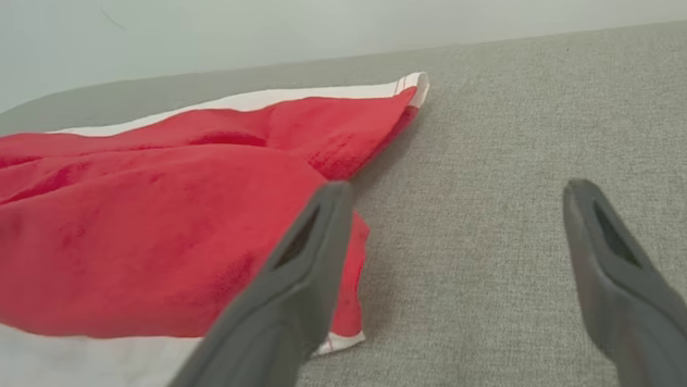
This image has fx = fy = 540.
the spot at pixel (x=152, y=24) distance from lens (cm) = 69.6
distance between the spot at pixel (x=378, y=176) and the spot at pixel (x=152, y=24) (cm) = 53.5
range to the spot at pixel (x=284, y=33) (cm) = 62.6
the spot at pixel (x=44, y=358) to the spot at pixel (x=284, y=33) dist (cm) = 47.7
